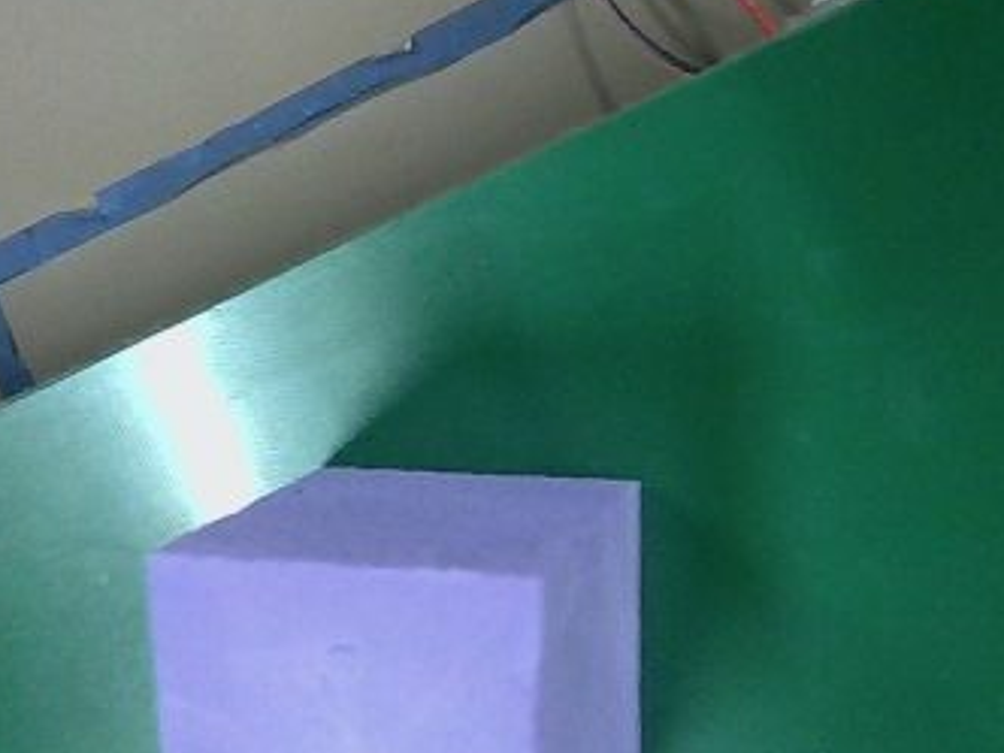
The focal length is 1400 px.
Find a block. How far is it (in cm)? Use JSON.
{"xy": [400, 648], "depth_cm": 19.7}
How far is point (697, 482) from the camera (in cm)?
24.2
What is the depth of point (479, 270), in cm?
24.4
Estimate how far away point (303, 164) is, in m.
0.346
